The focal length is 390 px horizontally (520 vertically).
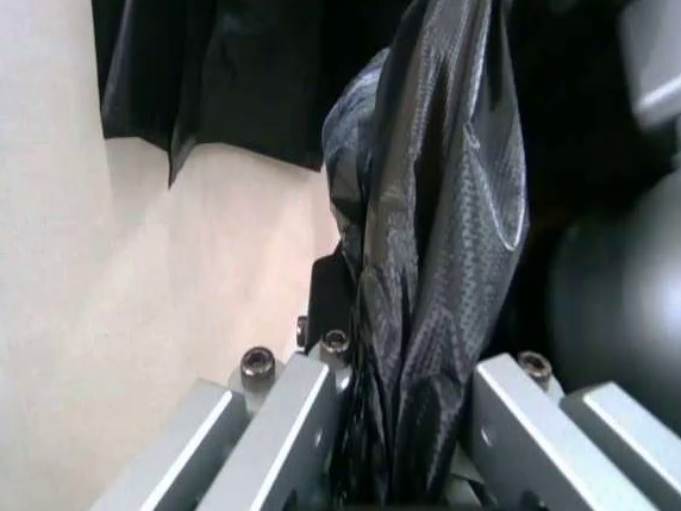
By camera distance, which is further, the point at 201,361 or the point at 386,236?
the point at 201,361

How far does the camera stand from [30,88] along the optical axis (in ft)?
0.93

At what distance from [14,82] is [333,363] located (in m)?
0.33

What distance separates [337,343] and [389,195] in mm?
30

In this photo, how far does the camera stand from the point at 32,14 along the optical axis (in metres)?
0.27

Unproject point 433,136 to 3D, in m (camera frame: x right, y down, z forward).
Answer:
(0.022, -0.021, 0.089)

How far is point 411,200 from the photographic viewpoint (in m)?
0.09

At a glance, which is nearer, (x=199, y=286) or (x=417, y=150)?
(x=417, y=150)

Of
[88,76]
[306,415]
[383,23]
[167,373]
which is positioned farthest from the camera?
[167,373]

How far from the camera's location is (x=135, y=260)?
0.37 meters

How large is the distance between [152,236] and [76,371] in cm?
12.8

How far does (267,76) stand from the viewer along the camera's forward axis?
0.34 meters

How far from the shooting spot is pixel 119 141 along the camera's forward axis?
329 mm

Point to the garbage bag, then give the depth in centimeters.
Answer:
[432, 257], 8.5 centimeters

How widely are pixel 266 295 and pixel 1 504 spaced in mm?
305

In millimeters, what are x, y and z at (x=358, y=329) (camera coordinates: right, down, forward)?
(4, 13, 94)

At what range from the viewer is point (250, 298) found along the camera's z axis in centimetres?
45.1

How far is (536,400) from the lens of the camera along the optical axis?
0.07 metres
